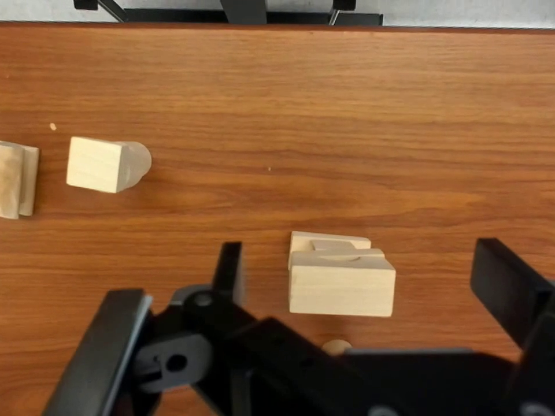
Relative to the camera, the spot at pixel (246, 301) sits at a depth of 354 mm.
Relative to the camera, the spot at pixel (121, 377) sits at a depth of 86 mm.
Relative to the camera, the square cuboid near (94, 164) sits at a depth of 263 mm.
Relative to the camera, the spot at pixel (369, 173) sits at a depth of 337 mm.
